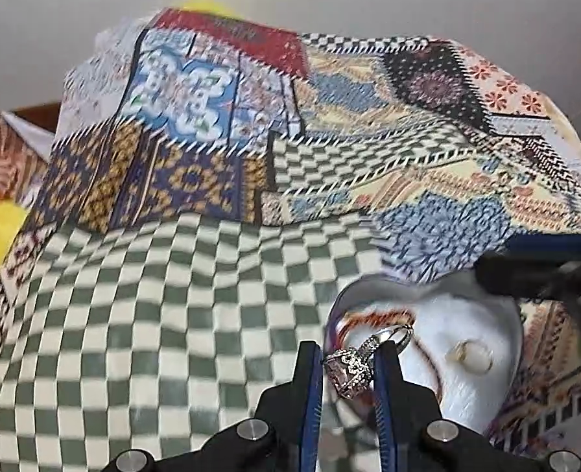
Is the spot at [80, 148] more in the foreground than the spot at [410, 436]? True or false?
False
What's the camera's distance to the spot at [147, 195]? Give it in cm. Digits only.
32.1
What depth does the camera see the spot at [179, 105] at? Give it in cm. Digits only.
39.7
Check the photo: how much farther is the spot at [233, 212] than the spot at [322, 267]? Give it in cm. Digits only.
5.9
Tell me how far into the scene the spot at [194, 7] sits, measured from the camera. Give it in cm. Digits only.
110.4
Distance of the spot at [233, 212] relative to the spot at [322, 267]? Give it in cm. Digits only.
9.4
